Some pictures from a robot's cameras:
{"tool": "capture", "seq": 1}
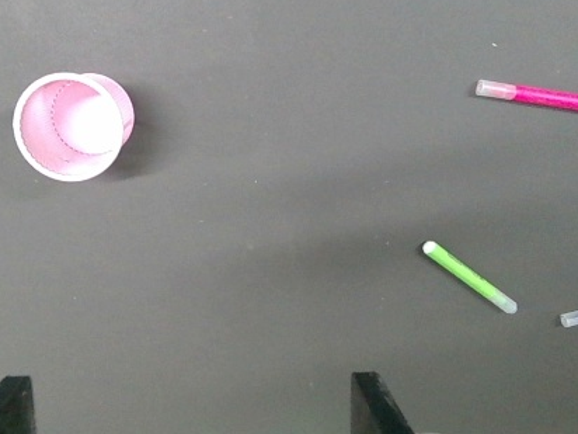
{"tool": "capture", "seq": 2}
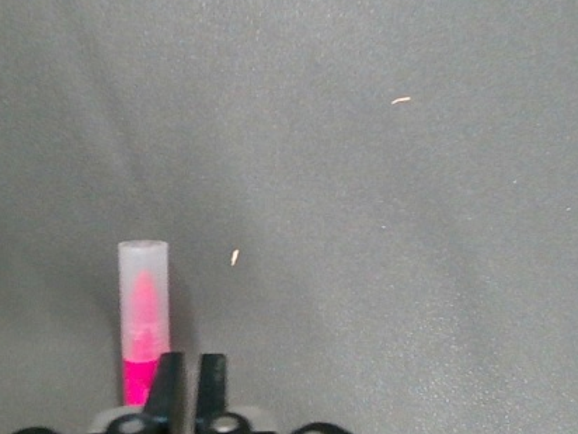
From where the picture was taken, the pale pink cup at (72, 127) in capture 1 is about 516 mm away.
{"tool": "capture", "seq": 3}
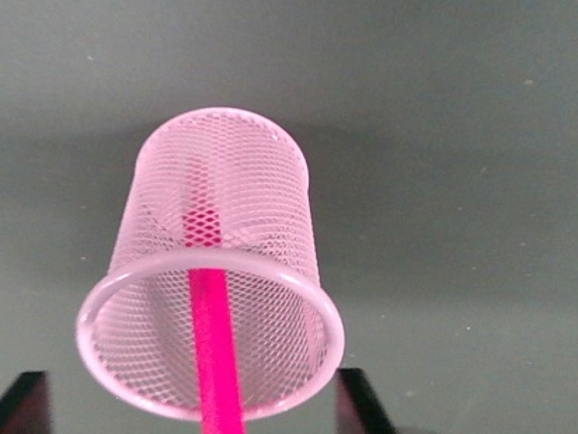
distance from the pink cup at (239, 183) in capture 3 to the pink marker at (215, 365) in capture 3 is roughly 66 mm
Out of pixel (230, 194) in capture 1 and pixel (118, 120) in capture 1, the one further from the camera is pixel (230, 194) in capture 1.
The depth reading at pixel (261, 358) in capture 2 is 183 mm.
